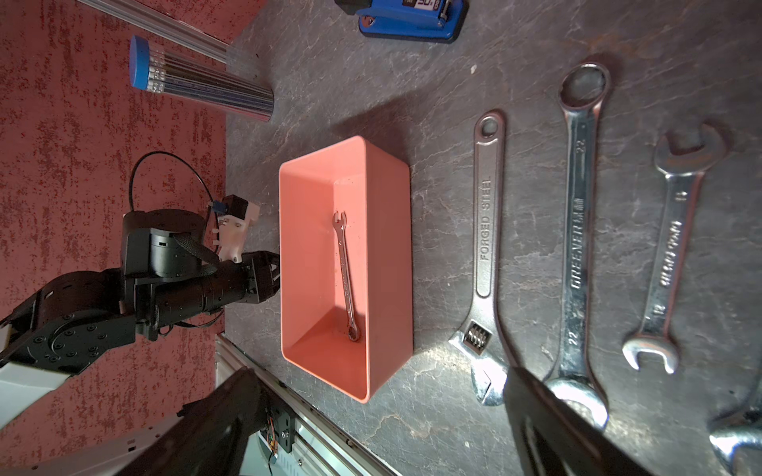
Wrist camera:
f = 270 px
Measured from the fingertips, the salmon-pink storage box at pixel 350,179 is 12.2 inches away.
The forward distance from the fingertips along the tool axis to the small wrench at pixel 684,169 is 4.3 inches.
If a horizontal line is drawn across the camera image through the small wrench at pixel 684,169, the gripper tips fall below it.
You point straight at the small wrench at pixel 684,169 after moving 7.7 inches right and 1.8 inches up.
